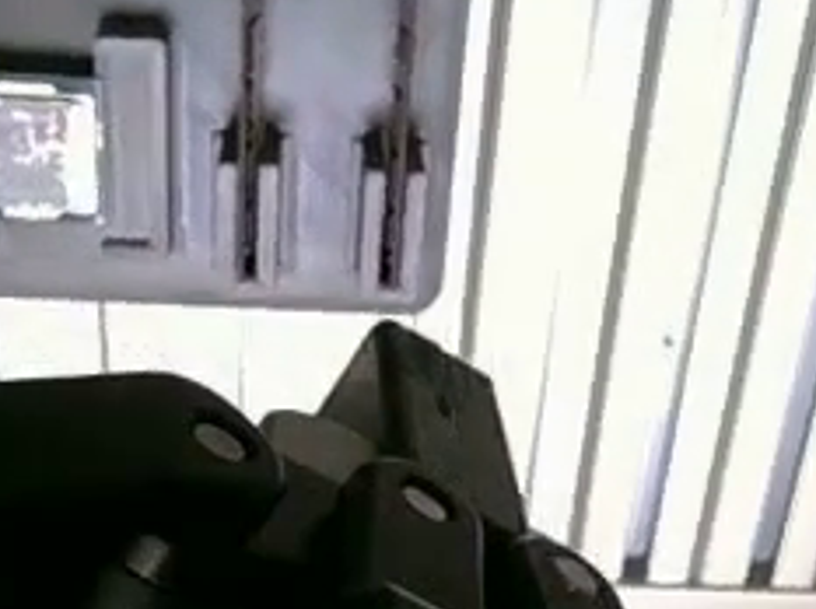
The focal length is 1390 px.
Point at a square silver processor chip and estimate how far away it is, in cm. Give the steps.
Position in the image: (26, 131)
Edges: (28, 78), (28, 218)
Apparent size = 218 − 78 = 140 px
Physical size ≈ 3.5 cm
Depth = focal length × physical size ÷ apparent size = 1390 × 3.5 ÷ 140 = 34.8 cm
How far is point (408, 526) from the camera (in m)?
0.114
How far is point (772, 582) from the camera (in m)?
0.434
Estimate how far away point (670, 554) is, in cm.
42.9
